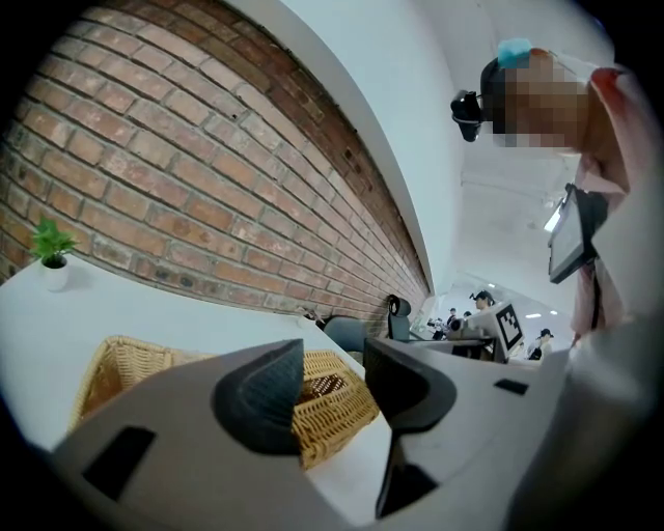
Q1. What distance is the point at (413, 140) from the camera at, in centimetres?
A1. About 50.7 cm from the camera.

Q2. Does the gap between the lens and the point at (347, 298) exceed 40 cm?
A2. Yes

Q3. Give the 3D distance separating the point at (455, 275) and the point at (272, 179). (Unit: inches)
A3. It's about 176.7 in.

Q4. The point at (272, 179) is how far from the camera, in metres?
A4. Depth: 0.366 m.

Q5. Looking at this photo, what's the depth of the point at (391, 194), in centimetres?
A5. Around 69.8 cm.

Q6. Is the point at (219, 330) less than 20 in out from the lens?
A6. Yes

